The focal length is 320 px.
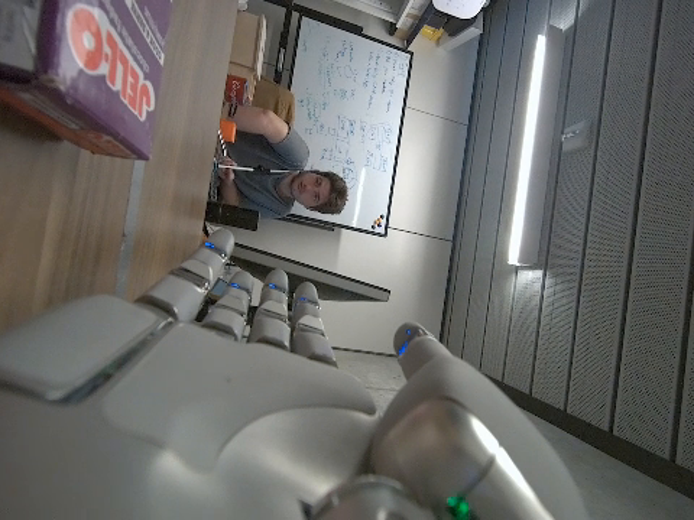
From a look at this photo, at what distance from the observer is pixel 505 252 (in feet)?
6.703

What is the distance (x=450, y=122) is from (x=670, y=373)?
1922 mm

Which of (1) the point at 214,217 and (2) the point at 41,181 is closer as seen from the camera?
(2) the point at 41,181

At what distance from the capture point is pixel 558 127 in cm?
179.5

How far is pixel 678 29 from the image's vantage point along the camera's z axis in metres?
1.331

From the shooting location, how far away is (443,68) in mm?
2486

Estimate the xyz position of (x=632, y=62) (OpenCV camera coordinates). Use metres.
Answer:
(1.251, -0.799, 1.478)

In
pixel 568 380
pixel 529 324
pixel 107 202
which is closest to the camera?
pixel 107 202

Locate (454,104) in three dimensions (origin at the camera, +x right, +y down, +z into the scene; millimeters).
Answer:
(818, -1094, 2511)

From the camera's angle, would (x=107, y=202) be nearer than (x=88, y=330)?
No

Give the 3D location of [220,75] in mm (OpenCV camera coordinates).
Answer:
(-179, -240, 451)

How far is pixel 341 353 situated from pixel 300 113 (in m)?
1.494

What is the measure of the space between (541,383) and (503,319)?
1.300ft

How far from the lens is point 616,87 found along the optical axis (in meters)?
1.532

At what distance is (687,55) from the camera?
1.287 metres

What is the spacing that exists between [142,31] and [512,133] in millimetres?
2400

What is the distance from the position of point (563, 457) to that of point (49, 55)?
5.311 feet

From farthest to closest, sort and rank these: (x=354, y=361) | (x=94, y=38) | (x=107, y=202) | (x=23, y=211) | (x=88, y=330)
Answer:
(x=354, y=361) → (x=107, y=202) → (x=23, y=211) → (x=94, y=38) → (x=88, y=330)

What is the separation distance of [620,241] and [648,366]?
0.472 meters

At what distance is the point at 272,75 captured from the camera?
6.610ft

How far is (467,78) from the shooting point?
99.71 inches

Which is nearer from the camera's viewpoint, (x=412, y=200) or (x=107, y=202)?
(x=107, y=202)

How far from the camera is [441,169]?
8.187ft
